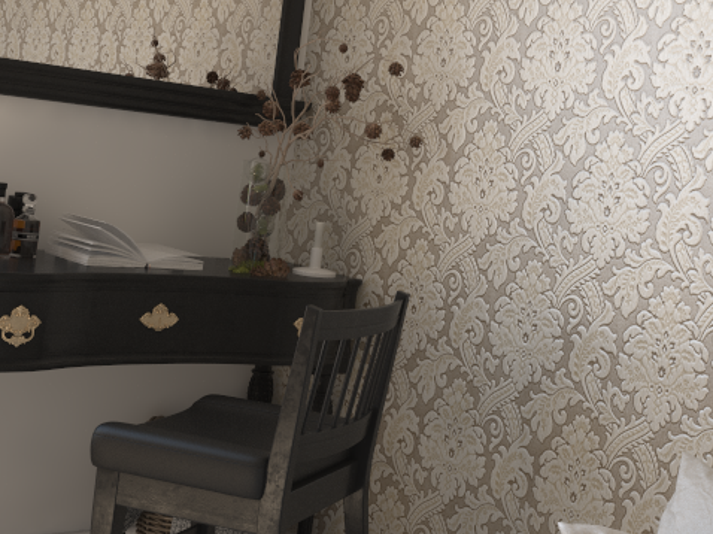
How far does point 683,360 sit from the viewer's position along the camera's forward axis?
2451mm

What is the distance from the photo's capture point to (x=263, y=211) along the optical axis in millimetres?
3133

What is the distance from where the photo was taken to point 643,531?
252cm

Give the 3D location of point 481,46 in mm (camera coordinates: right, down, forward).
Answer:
(279, -495, 2924)

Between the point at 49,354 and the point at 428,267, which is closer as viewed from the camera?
the point at 49,354

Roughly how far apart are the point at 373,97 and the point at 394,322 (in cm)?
81

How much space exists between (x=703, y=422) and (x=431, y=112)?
1021 mm

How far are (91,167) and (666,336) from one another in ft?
4.67

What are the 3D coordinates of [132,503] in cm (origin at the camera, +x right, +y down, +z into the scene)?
(-40, 42, 246)

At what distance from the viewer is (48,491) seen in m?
3.21

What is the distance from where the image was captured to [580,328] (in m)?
2.66

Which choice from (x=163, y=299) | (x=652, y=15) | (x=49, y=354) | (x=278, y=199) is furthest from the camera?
(x=278, y=199)

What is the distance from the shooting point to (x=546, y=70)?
276 cm

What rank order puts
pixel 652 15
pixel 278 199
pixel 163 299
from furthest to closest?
pixel 278 199 > pixel 163 299 > pixel 652 15

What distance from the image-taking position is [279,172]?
3137mm

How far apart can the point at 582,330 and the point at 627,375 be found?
15cm

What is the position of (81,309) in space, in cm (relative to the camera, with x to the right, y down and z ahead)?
(-55, 8, 275)

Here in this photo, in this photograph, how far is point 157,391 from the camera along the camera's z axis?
3347mm

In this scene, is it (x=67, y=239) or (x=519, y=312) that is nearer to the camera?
(x=519, y=312)

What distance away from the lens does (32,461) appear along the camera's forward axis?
10.4 ft

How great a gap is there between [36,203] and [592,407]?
1.35 meters

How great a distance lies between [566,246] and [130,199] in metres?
1.11
